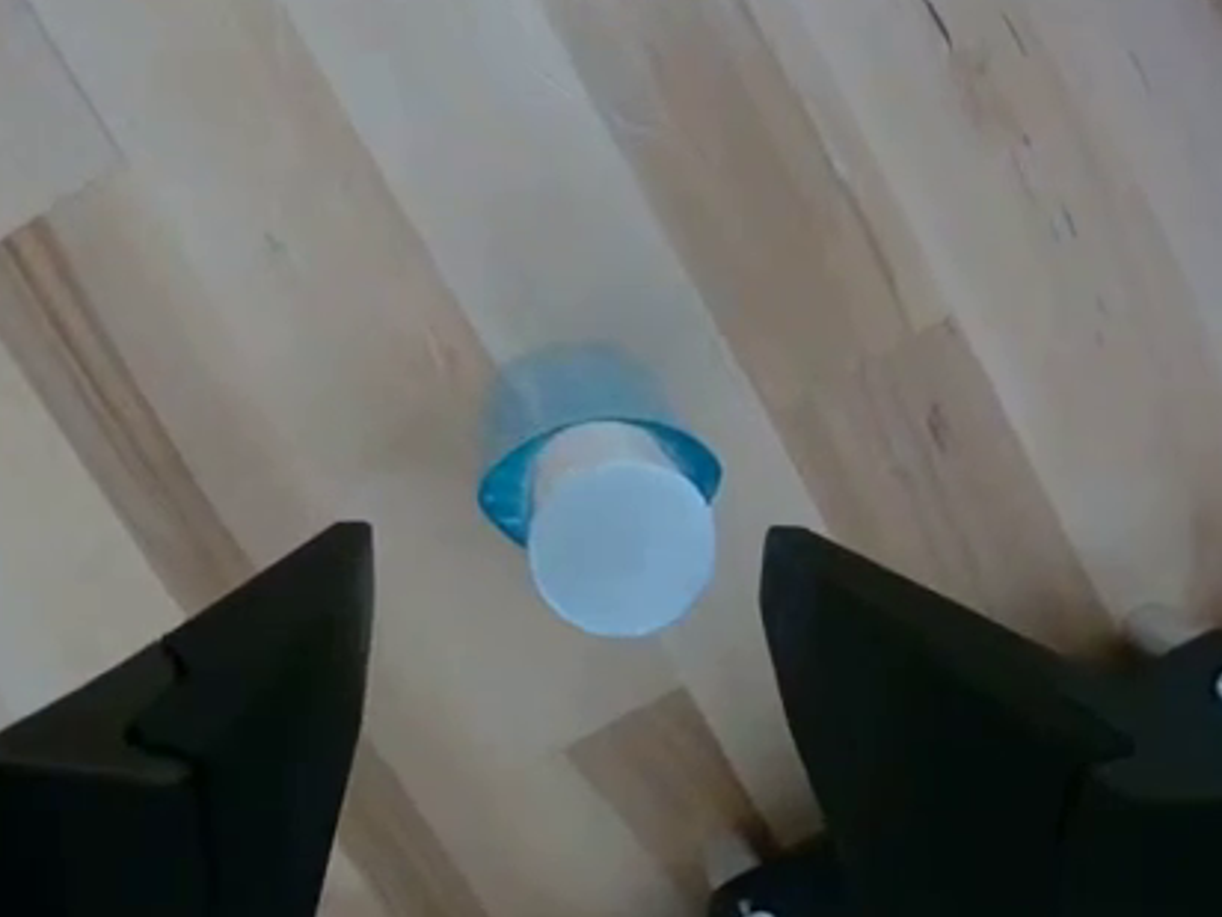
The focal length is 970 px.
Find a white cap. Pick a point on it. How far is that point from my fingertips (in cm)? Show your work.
Where the fingertips would meet: pixel (570, 562), depth ≈ 10.9 cm
White cap: pixel (618, 511), depth ≈ 11.8 cm
Forward = object depth − fingertip depth = 11.8 − 10.9 = 0.9 cm
Right of the fingertips ≈ 0.7 cm
Down from the fingertips ≈ -0.5 cm
Distance = √(forward² + right² + down²) = √(0.9² + 0.7² + (-0.5)²) = 1.2 cm
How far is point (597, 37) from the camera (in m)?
0.19
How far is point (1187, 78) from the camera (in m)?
0.19
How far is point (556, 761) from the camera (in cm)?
21.4
